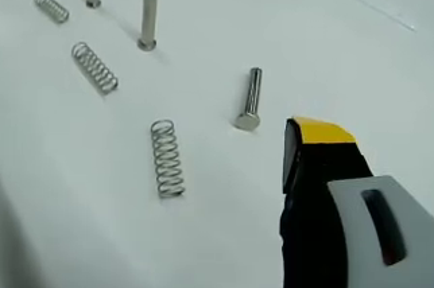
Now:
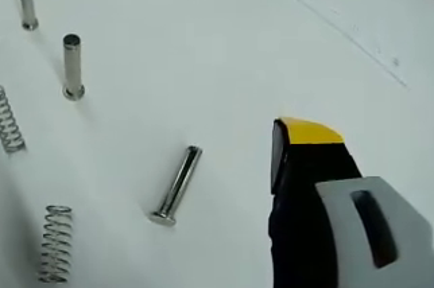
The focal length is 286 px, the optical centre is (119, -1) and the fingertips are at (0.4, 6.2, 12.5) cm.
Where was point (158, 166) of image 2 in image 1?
[229, 89]
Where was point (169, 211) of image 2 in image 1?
[252, 111]
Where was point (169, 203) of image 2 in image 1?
[250, 106]
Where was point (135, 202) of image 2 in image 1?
[219, 116]
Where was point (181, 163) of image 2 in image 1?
[250, 80]
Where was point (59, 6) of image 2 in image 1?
out of view
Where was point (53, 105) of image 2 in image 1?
[132, 55]
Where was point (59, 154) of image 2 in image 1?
[148, 89]
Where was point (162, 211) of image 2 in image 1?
[247, 112]
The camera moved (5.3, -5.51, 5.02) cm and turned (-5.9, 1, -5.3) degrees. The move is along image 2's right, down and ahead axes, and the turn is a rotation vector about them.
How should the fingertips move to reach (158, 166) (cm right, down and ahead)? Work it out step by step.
Match in image 1: (229, 89)
Lens distortion: too large to triangulate
Estimated depth ≈ 16.7 cm
Right of the camera ≈ 2.6 cm
Down from the camera ≈ 11.2 cm
Offset = (right, down, depth) − fingertips = (2.6, 11.2, 16.7) − (0.4, 6.2, 12.5) = (2.2, 5.0, 4.2) cm
Between the fingers? no
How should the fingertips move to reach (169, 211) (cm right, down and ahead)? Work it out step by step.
Match in image 1: (252, 111)
Lens distortion: too large to triangulate
Estimated depth ≈ 13.5 cm
Right of the camera ≈ 3.0 cm
Down from the camera ≈ 12.8 cm
Offset = (right, down, depth) − fingertips = (3.0, 12.8, 13.5) − (0.4, 6.2, 12.5) = (2.6, 6.6, 1.0) cm
Between the fingers? no
